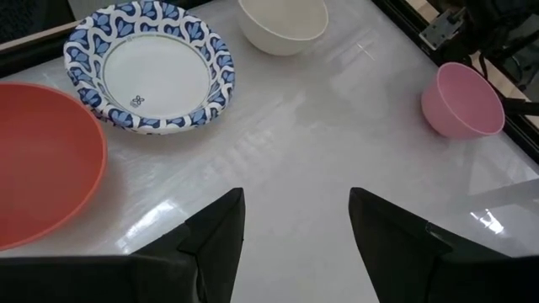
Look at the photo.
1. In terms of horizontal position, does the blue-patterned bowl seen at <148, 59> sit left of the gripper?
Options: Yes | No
Yes
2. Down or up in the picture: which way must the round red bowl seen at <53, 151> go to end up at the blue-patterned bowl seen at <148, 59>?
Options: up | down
up
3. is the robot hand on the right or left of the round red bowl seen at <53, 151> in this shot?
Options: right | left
right
